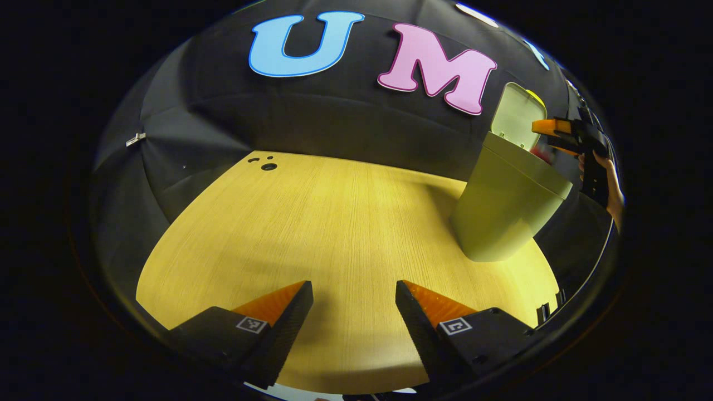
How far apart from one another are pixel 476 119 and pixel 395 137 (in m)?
0.298

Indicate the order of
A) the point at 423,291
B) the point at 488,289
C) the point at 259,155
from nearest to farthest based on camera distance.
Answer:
the point at 423,291, the point at 488,289, the point at 259,155

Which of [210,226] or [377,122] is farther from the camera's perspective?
[377,122]

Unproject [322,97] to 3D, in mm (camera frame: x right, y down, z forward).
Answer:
(-110, -362, 436)

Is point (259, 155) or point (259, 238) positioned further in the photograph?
point (259, 155)

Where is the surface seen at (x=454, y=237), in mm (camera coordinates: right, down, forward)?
(230, 90, 393)

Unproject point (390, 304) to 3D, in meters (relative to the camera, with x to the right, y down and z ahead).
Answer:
(0.047, 0.177, 0.241)

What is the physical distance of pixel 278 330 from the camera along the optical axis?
0.067 m

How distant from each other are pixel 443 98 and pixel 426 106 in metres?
0.067

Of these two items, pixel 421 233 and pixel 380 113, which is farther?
pixel 380 113

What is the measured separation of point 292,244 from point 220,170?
1.873ft

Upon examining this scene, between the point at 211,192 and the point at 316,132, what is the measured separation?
391 mm

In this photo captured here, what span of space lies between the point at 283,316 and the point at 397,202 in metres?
0.432

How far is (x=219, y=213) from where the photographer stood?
0.327m

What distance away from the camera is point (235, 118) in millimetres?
454

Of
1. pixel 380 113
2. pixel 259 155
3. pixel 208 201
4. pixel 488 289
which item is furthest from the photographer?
pixel 259 155

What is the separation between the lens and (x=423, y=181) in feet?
2.004

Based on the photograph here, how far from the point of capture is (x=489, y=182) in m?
0.291

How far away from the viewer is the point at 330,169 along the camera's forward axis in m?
0.576

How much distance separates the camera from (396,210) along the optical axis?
45.2 centimetres

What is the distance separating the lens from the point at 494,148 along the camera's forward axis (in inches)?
10.68

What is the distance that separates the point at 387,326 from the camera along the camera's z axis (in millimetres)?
207

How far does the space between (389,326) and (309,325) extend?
0.116 metres
